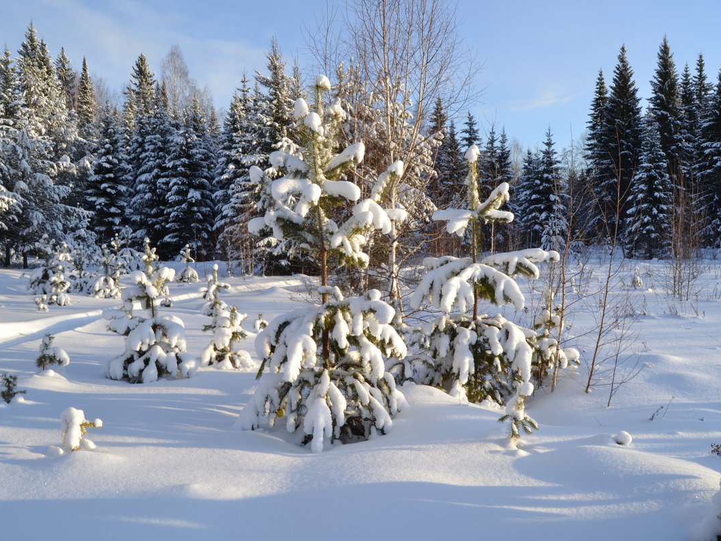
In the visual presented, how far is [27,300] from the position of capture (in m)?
12.7

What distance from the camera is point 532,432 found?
3723 mm

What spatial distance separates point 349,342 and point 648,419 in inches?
127

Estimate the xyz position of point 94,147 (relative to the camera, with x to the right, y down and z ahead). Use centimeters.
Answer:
(-1801, -832, 2979)

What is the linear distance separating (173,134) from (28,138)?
8463mm

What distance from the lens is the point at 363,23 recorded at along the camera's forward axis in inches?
312

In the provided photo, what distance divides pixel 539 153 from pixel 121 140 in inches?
1149

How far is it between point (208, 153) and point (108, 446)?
2788cm

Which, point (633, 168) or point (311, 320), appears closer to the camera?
point (311, 320)

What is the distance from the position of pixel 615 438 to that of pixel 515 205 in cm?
2915

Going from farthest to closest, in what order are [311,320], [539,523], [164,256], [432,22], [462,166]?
[164,256], [462,166], [432,22], [311,320], [539,523]

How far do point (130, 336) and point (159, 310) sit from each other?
6.82 m

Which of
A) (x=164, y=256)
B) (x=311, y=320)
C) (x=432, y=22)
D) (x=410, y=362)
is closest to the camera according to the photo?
(x=311, y=320)

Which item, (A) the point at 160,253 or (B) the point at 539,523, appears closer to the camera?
(B) the point at 539,523

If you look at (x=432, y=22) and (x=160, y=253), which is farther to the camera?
(x=160, y=253)

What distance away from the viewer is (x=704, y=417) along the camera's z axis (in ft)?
14.6

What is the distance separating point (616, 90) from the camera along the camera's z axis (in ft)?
93.0

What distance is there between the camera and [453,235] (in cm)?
991

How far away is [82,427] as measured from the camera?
3.28 meters

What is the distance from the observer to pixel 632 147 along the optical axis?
27.1m

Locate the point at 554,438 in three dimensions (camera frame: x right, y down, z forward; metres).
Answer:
(1.62, 1.41, 3.73)

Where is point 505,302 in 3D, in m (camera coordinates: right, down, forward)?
(1.45, 0.32, 4.46)

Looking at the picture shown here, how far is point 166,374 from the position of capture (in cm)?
564
